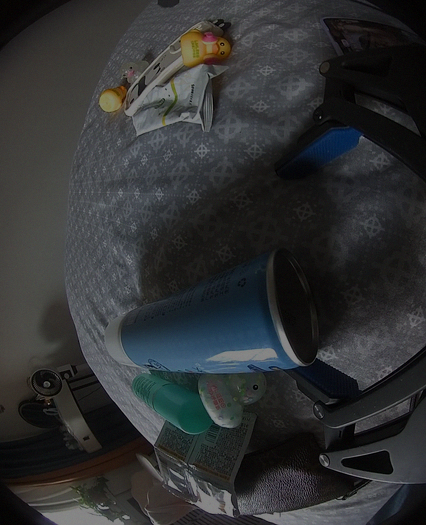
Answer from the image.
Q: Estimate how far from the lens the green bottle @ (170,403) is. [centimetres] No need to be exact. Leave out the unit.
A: 12
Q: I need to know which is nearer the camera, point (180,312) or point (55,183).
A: point (180,312)
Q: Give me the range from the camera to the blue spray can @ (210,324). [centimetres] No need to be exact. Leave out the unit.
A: 8
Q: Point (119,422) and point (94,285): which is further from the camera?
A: point (119,422)
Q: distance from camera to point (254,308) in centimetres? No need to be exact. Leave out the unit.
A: 6
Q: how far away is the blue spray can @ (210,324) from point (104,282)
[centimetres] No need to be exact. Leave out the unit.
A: 23
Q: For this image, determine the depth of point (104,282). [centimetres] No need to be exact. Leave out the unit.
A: 25
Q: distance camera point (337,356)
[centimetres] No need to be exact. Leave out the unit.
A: 8
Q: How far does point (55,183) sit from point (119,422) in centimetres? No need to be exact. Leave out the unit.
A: 159
